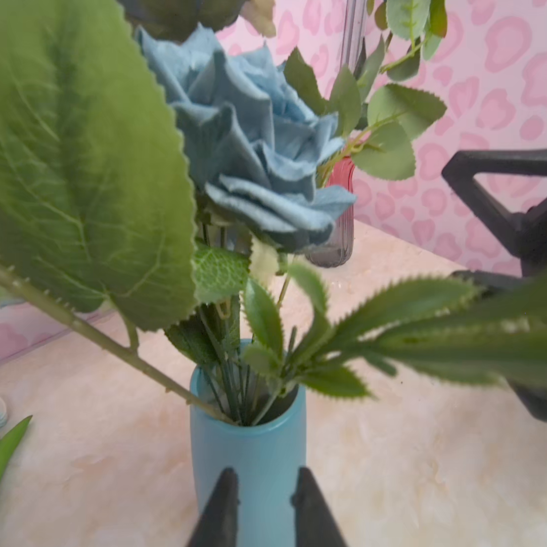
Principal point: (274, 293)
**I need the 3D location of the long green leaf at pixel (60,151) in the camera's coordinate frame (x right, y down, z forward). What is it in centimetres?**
(-4.5, -3.0, 7.3)

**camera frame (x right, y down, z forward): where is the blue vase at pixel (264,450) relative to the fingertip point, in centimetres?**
(0.1, 3.1, 9.5)

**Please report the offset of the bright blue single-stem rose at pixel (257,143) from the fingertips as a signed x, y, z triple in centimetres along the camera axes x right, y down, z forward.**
(-0.1, -9.1, -0.1)

